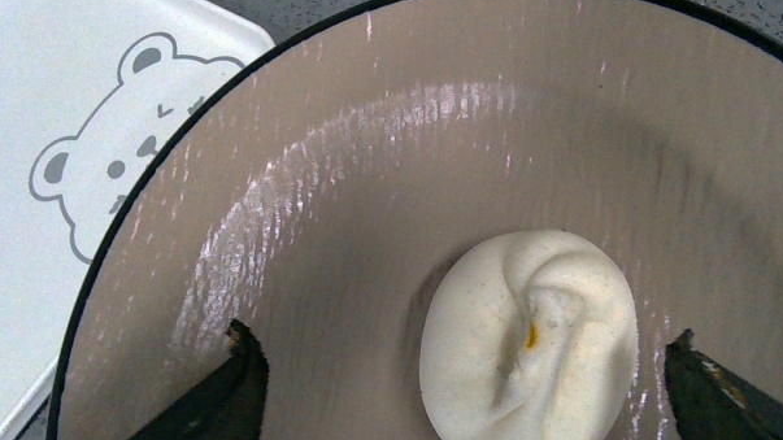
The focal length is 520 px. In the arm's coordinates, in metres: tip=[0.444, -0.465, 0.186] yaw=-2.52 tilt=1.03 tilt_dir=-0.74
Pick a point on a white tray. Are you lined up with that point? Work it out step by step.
White tray: at (111, 49)
Where the gripper would land if it went straight down: (475, 376)
Gap right in the image ~ -0.193 m
Gap up in the image ~ 0.190 m
Image right, in the arm's axes = (cos(yaw), sin(yaw)) = (cos(-2.52), sin(-2.52)) = (-0.813, -0.582)
Image up, in the arm's axes = (-sin(yaw), cos(yaw)) = (0.582, -0.813)
Move = gap right * image right + gap up * image up = -0.193 * (-0.813, -0.582) + 0.190 * (0.582, -0.813) = (0.267, -0.042) m
Goal = tip + move = (0.444, -0.465) + (0.267, -0.042) = (0.711, -0.507) m
Length of the move = sqrt(0.267**2 + (-0.042)**2) = 0.270 m
Lined up (within 0.02 m)? 0.270 >= 0.02, so no
